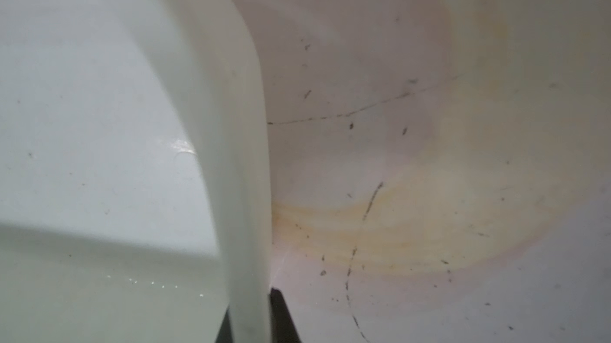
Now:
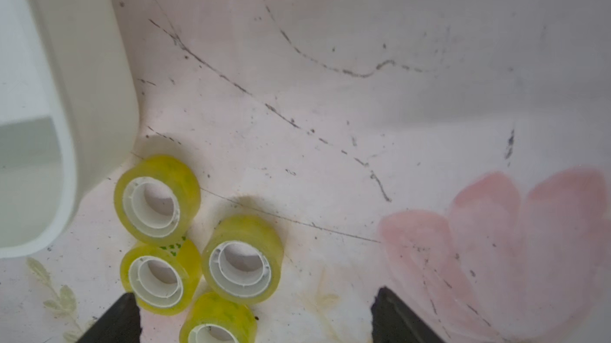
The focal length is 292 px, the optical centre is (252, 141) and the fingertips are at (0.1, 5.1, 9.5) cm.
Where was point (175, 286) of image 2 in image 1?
out of view
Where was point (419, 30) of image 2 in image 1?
out of view
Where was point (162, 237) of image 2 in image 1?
out of view
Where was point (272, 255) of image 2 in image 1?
out of view
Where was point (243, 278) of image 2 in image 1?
out of view
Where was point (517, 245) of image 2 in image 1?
out of view
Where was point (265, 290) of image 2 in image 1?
out of view
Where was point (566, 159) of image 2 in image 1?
out of view
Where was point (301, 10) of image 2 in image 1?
[379, 310]
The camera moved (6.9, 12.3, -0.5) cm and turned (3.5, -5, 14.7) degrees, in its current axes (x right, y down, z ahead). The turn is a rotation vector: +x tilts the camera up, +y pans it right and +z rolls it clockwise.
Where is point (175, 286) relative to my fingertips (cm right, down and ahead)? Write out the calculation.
Same point in image 1: out of view, so can't triangulate
Estimated depth ~ 19.1 cm
Right of the camera ~ -5.1 cm
Down from the camera ~ 8.8 cm
Offset = (right, down, depth) - fingertips = (-5.1, 8.8, 19.1) - (0.1, 5.1, 9.5) = (-5.2, 3.7, 9.6) cm
Would the fingertips close on that exact spot? no
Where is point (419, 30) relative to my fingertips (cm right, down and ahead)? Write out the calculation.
Same point in image 1: out of view, so can't triangulate
Estimated depth ~ 12.9 cm
Right of the camera ~ 7.4 cm
Down from the camera ~ -4.6 cm
Offset = (right, down, depth) - fingertips = (7.4, -4.6, 12.9) - (0.1, 5.1, 9.5) = (7.3, -9.7, 3.4) cm
Would the fingertips close on that exact spot? no
